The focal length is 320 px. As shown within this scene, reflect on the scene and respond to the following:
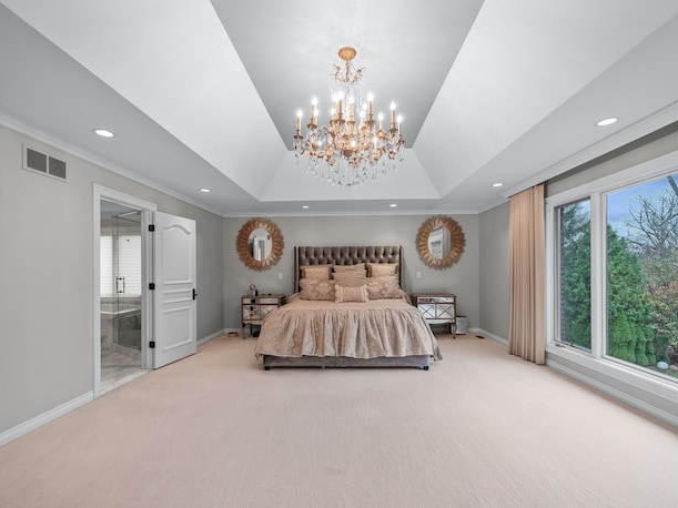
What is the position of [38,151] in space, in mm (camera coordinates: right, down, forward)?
(-2385, -815, 2605)

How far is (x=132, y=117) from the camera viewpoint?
235 cm

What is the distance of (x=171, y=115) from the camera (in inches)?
99.1

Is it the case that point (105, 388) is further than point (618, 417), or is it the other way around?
point (105, 388)

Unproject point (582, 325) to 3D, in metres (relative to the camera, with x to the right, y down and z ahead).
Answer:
(2.70, 0.80, 3.53)

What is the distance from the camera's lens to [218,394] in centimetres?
318

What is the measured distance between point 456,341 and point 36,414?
5.06 meters

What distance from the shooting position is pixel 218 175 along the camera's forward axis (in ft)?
12.6

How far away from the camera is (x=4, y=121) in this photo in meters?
2.33

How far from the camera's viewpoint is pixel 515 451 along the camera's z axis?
213 cm

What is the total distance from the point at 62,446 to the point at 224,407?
1092 mm

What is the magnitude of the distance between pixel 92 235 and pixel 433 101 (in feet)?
11.9

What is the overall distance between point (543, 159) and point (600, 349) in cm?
201

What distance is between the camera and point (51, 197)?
2730mm

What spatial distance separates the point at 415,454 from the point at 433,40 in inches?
115

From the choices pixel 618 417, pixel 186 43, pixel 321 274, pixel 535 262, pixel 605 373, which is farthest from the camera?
pixel 321 274

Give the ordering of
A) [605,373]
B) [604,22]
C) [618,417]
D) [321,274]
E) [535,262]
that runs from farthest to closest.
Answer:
1. [321,274]
2. [535,262]
3. [605,373]
4. [618,417]
5. [604,22]

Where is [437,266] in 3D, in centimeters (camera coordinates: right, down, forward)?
(184, 24, 595)

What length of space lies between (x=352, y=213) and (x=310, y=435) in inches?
167

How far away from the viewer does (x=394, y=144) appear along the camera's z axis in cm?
261

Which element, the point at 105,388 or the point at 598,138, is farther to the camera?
the point at 105,388

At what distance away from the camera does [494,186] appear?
173 inches

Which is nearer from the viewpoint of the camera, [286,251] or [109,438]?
[109,438]
